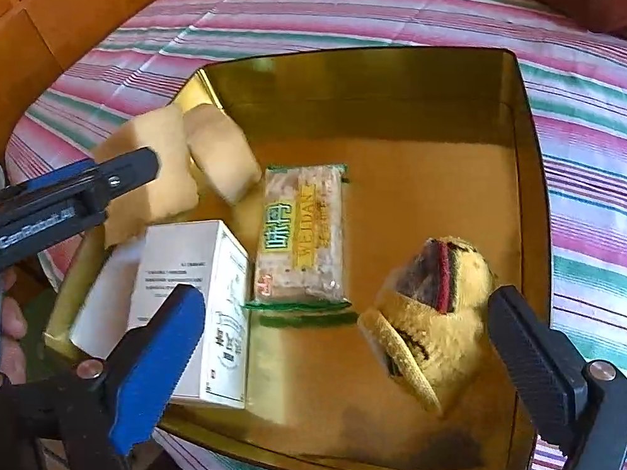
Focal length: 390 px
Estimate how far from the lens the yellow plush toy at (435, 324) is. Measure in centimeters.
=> 15.0
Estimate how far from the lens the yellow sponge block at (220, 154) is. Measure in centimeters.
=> 23.8
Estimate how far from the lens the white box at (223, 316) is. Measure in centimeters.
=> 18.1
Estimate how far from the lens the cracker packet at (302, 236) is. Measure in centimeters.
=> 22.5
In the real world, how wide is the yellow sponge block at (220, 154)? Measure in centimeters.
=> 3.7
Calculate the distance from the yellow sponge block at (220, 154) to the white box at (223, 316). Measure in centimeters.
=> 10.4
